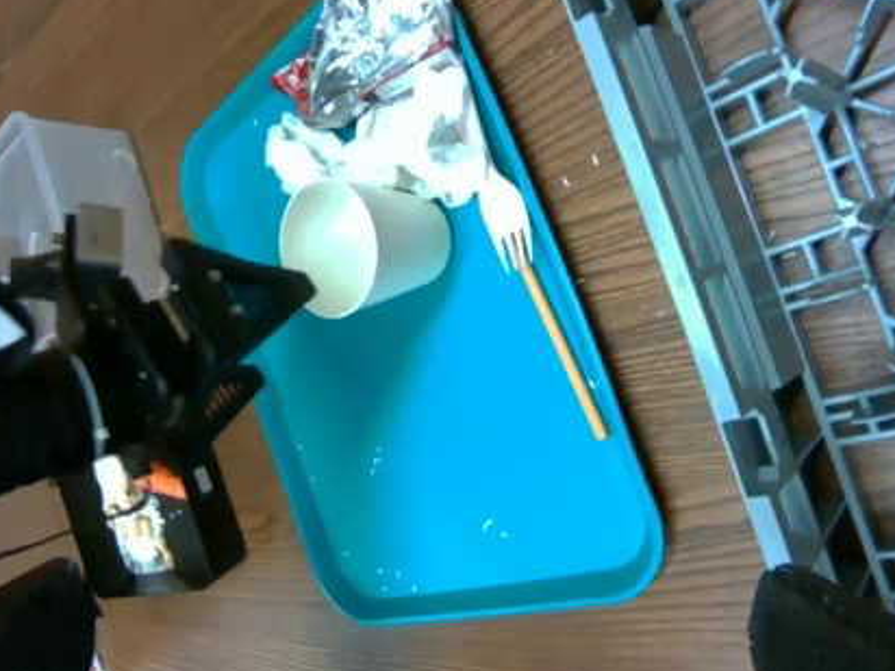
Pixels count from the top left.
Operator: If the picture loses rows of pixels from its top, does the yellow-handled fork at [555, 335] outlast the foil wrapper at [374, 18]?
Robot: Yes.
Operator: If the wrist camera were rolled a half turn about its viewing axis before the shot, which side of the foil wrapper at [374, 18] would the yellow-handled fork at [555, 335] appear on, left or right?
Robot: Left.
